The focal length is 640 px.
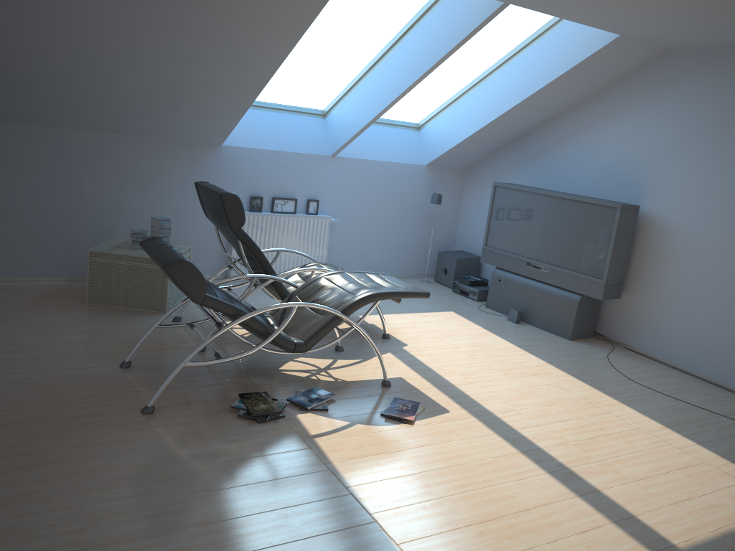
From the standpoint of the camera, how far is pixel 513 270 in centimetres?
715

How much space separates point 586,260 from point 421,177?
2.67 metres

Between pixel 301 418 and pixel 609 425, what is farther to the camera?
pixel 609 425

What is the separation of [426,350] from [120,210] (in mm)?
3460

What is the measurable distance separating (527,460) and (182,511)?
2.04 meters

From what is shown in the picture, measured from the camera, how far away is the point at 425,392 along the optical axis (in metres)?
4.71

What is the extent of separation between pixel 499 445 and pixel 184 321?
3026mm

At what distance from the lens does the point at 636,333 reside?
6387 mm

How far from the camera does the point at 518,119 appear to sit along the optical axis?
23.7 ft

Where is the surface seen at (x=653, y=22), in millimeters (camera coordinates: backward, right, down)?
(-5071, 2279, -2016)

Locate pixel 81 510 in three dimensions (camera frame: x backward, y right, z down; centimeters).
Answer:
(-288, -129, 106)

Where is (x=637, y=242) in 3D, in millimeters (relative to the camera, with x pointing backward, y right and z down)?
(-6374, 2699, -334)

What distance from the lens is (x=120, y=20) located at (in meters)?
4.62

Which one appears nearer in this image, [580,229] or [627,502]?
[627,502]

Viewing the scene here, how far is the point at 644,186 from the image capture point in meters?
6.30

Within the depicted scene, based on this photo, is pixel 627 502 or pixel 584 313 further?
pixel 584 313

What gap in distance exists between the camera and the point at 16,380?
409 cm

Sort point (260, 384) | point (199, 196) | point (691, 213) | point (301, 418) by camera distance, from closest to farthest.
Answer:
point (301, 418), point (260, 384), point (199, 196), point (691, 213)

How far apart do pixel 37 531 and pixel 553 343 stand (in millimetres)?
4918

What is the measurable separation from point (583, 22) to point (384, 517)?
439cm

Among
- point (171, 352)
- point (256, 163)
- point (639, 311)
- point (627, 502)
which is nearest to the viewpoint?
point (627, 502)

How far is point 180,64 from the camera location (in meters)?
5.28

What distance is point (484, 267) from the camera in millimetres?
8344
